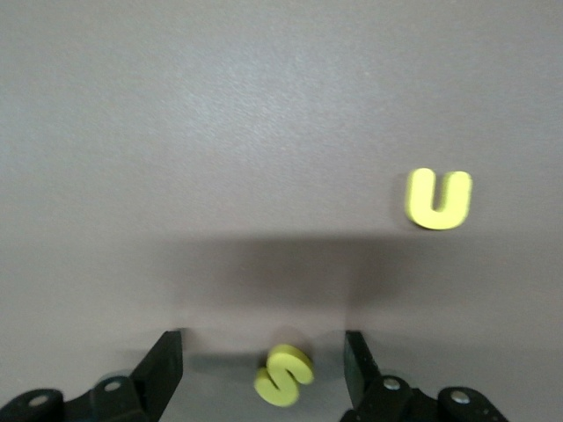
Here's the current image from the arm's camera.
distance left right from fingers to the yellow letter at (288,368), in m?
0.012 meters to the right
